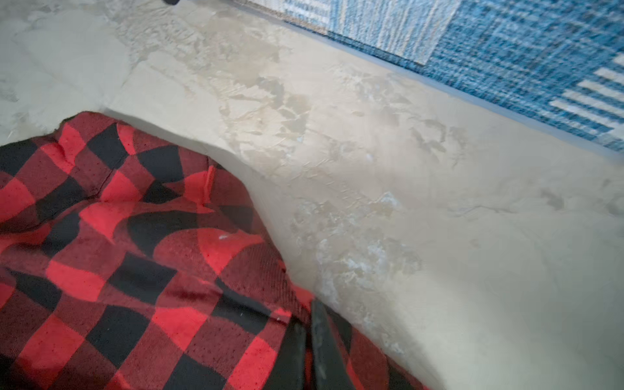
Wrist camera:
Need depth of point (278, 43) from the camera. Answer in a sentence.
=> The photo places point (278, 43) at a depth of 27.4 cm.
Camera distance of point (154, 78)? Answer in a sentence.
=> Measured from the camera, point (154, 78) is 26.1 cm away.
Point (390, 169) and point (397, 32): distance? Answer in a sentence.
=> The distance from point (390, 169) to point (397, 32) is 15.6 cm.
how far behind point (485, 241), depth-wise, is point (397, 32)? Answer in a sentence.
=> In this image, point (397, 32) is behind point (485, 241) by roughly 4.9 cm.
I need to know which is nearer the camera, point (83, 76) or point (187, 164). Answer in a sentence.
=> Depth-wise, of point (83, 76) and point (187, 164), the nearer is point (187, 164).
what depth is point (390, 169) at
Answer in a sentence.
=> From the lens, point (390, 169) is about 22.8 cm away.
